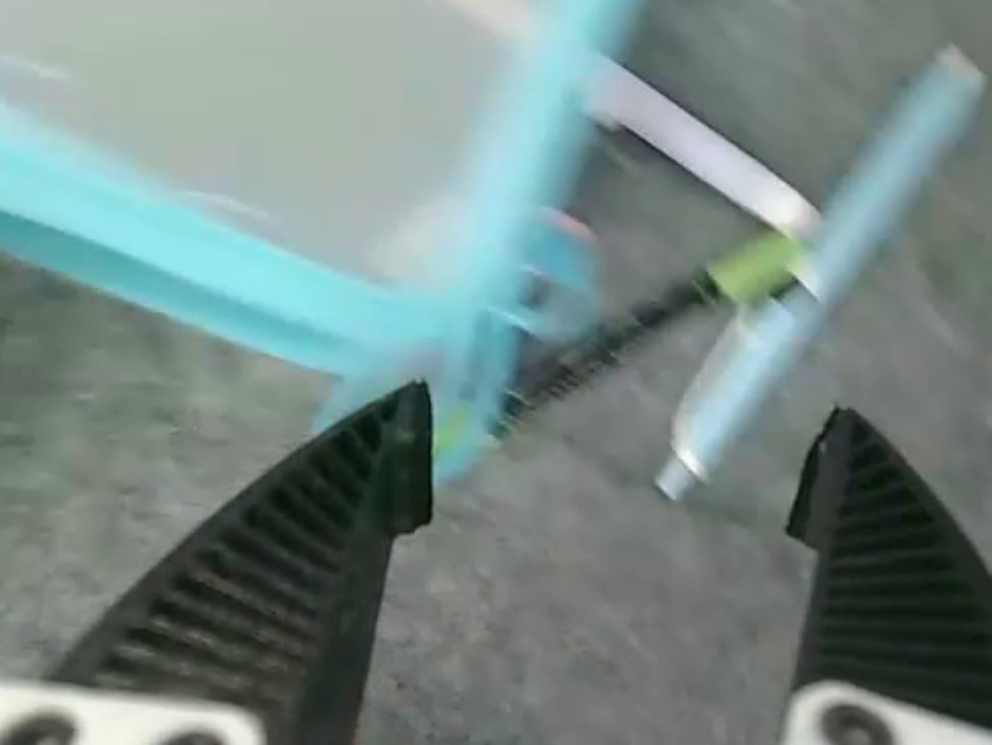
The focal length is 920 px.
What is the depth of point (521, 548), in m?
0.274
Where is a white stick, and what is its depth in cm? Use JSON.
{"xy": [660, 129], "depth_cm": 25.2}
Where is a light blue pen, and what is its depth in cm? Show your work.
Pixel: (841, 239)
Endpoints: (657, 479), (972, 62)
Size in pixels = sqrt((972 - 657)^2 + (479 - 62)^2) = 523 px
True size ≈ 14.6 cm
Distance from the camera = focal length * true size / size in pixels = 920 * 14.6 / 523 = 25.7 cm
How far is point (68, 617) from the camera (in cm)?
27.6
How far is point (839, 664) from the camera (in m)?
0.083
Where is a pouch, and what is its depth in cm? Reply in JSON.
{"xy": [250, 29], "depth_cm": 24.6}
